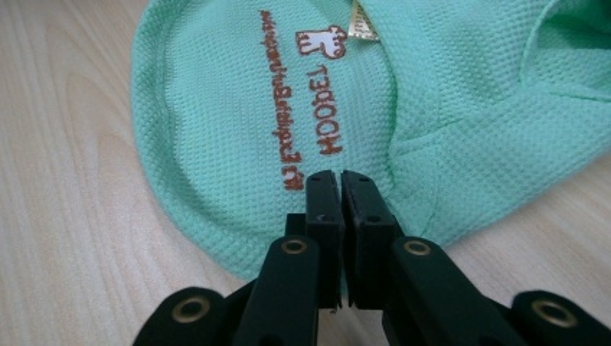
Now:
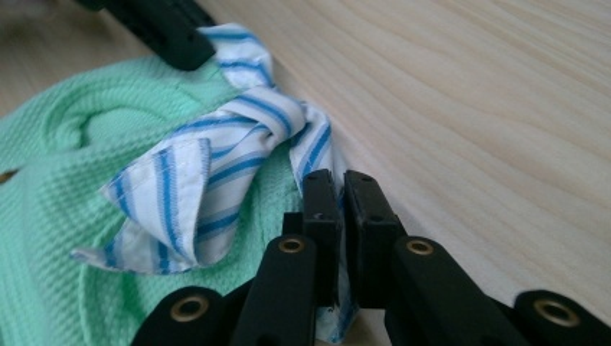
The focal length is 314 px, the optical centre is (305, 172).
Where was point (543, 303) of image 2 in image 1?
on the gripper
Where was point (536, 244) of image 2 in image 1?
out of view
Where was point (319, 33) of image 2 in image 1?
out of view
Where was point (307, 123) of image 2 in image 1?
out of view
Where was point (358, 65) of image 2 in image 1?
out of view
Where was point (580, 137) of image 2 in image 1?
out of view
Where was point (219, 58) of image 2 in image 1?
out of view
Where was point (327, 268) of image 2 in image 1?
on the gripper
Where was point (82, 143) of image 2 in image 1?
out of view
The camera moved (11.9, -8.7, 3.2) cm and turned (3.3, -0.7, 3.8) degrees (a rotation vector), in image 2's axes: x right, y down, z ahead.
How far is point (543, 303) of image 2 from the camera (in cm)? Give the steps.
Match in image 1: it moves with the camera, so can't triangulate
Depth by eye ≈ 5.3 cm
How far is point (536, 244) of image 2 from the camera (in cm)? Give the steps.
Match in image 1: out of view, so can't triangulate
Depth by eye ≈ 10.6 cm
